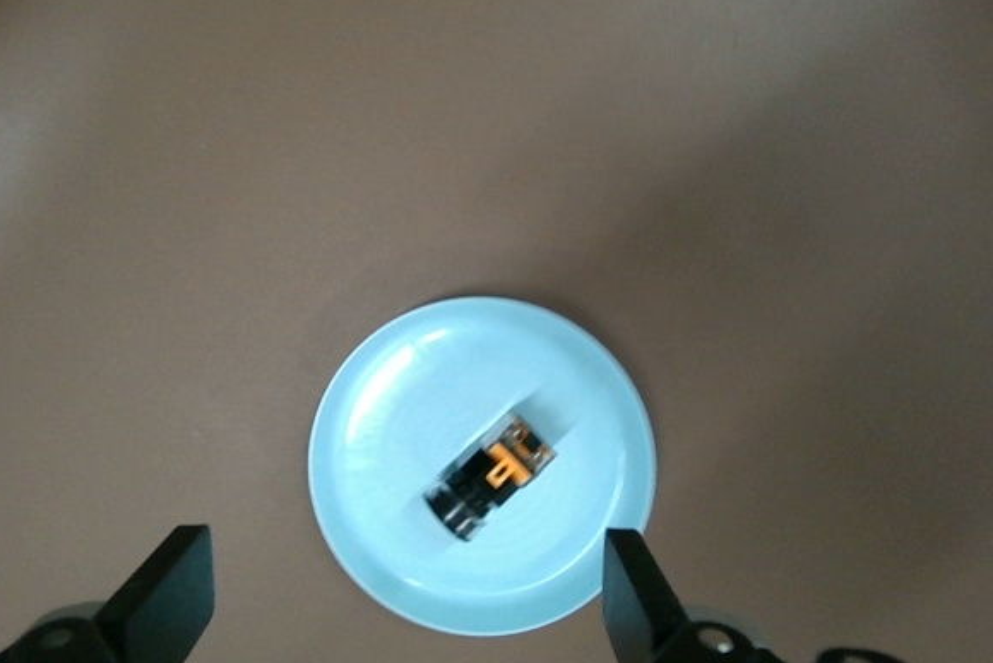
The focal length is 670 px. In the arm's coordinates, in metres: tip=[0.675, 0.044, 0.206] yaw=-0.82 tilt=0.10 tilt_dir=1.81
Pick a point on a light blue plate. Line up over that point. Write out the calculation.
Light blue plate: at (432, 379)
Where the gripper would land: (464, 412)
Gap right in the image ≈ -0.018 m
Gap up in the image ≈ 0.019 m
Image right, in the arm's axes = (cos(yaw), sin(yaw)) = (cos(-0.82), sin(-0.82)) = (0.682, -0.731)
Image up, in the arm's axes = (-sin(yaw), cos(yaw)) = (0.731, 0.682)
Move = gap right · image right + gap up · image up = -0.018 · (0.682, -0.731) + 0.019 · (0.731, 0.682) = (0.002, 0.026) m
Target = tip + move = (0.675, 0.044) + (0.002, 0.026) = (0.677, 0.070) m
Length of the move = √(0.002² + 0.026²) = 0.026 m
Lined up to begin with (within 0.02 m)? 0.026 ≥ 0.02, so no
